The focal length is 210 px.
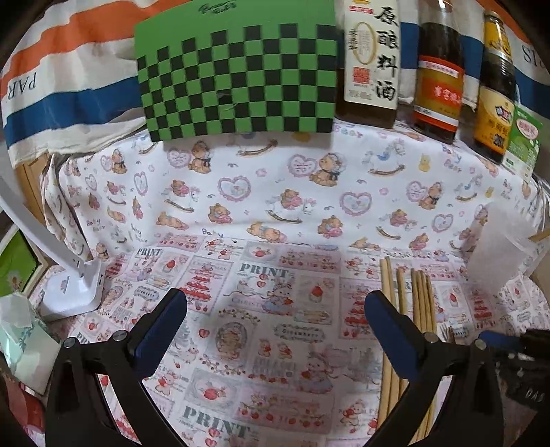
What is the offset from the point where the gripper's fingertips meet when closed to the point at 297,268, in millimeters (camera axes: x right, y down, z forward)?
(27, 9, 104)

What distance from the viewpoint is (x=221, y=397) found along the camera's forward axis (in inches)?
4.90

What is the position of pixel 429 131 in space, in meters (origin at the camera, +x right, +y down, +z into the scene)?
(0.184, -0.116, 0.179)

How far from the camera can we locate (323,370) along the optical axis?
0.143 meters

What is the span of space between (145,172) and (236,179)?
0.119m

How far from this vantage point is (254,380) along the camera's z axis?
138 millimetres

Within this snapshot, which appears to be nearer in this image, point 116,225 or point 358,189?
point 358,189

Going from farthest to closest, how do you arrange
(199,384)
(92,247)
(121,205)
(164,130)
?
(92,247) > (121,205) > (164,130) > (199,384)

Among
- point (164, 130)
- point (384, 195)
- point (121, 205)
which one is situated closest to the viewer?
point (164, 130)

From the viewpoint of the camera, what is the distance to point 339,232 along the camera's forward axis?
24.8 centimetres

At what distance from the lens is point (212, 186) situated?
0.741ft

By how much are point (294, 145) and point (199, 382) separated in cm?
22.7

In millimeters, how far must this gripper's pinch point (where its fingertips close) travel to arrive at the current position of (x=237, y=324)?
81

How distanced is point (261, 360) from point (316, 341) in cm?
5.1

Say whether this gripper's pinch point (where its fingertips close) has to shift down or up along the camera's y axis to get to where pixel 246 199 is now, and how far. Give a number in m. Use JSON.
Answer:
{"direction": "up", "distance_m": 0.069}

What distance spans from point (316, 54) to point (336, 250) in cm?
21.5

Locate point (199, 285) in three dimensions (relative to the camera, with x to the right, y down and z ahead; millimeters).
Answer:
(-82, 61, 217)

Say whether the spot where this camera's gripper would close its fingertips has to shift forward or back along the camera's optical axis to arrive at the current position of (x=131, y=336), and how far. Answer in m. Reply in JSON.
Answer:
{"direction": "back", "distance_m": 0.068}

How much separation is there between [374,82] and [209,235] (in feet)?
0.891

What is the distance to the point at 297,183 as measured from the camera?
0.215 meters

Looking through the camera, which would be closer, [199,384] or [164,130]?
[199,384]

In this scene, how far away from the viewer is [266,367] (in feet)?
0.485

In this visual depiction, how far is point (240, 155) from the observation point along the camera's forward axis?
0.199 metres

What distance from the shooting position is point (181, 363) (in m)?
0.146

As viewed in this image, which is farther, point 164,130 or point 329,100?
point 164,130

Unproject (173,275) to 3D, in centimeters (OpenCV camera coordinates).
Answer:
(-12.0, 5.5, 22.7)

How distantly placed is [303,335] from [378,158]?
0.597ft
